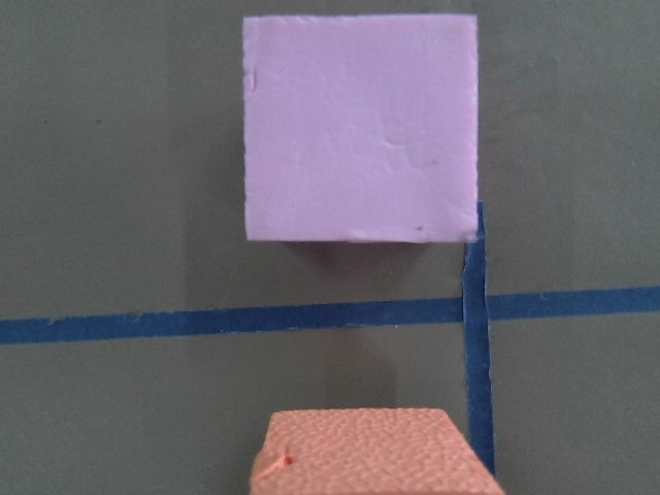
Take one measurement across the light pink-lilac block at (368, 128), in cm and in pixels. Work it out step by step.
Actual span ~ 6.2 cm
Edge pixels: (243, 128), (477, 128)
Apparent span = 477 - 243 = 234 px
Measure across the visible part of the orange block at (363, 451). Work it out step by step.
Actual span ~ 5.7 cm
Edge pixels: (259, 451), (474, 451)
Apparent span = 474 - 259 = 215 px
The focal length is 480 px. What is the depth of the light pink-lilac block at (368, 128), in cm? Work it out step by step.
Depth = focal length * actual span / apparent span = 480 * 6.2 / 234 = 12.7 cm
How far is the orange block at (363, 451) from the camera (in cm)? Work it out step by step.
Depth = focal length * actual span / apparent span = 480 * 5.7 / 215 = 12.7 cm
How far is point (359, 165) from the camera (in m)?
0.127
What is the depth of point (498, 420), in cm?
18.8
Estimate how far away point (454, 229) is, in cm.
12.7
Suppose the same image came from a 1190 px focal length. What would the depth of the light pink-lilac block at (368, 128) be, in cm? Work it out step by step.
Depth = focal length * actual span / apparent span = 1190 * 6.2 / 234 = 31.5 cm
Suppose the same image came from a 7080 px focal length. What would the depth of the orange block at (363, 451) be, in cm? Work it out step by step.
Depth = focal length * actual span / apparent span = 7080 * 5.7 / 215 = 187.7 cm
